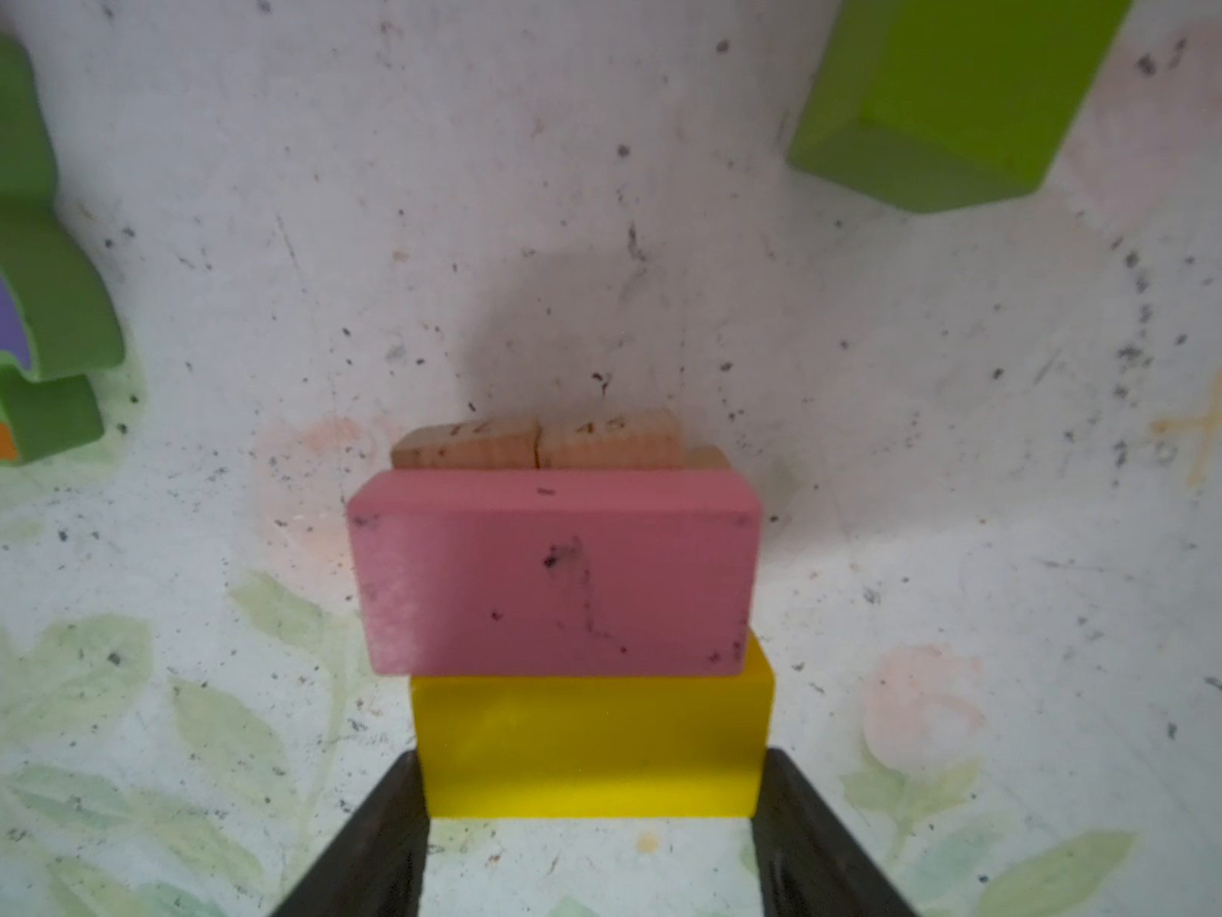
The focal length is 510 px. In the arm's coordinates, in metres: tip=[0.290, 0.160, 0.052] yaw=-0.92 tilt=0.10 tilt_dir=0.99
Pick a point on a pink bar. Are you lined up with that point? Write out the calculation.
Pink bar: pixel (555, 578)
Going straight down, the gripper lands at: (587, 780)
Gap right in the picture ~ -0.005 m
Gap up in the picture ~ 0.041 m
Picture right, in the arm's axes = (cos(yaw), sin(yaw)) = (cos(-0.92), sin(-0.92)) = (0.606, -0.796)
Picture up, in the arm's axes = (-sin(yaw), cos(yaw)) = (0.796, 0.606)
Move = gap right * picture right + gap up * picture up = -0.005 * (0.606, -0.796) + 0.041 * (0.796, 0.606) = (0.030, 0.029) m
New position = tip + move = (0.290, 0.160) + (0.030, 0.029) = (0.320, 0.189) m
Length of the move = sqrt(0.030**2 + 0.029**2) = 0.042 m
Lined up (within 0.02 m)? 0.042 >= 0.02, so no
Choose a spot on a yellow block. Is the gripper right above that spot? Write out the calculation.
Yellow block: pixel (589, 754)
Going straight down, the gripper lands at: (587, 780)
Gap right in the picture ~ 0.001 m
Gap up in the picture ~ 0.009 m
Picture right, in the arm's axes = (cos(yaw), sin(yaw)) = (cos(-0.92), sin(-0.92)) = (0.606, -0.796)
Picture up, in the arm's axes = (-sin(yaw), cos(yaw)) = (0.796, 0.606)
Move = gap right * picture right + gap up * picture up = 0.001 * (0.606, -0.796) + 0.009 * (0.796, 0.606) = (0.008, 0.005) m
New position = tip + move = (0.290, 0.160) + (0.008, 0.005) = (0.298, 0.165) m
Length of the move = sqrt(0.008**2 + 0.005**2) = 0.009 m
Lined up (within 0.02 m)? 0.009 < 0.02, so yes
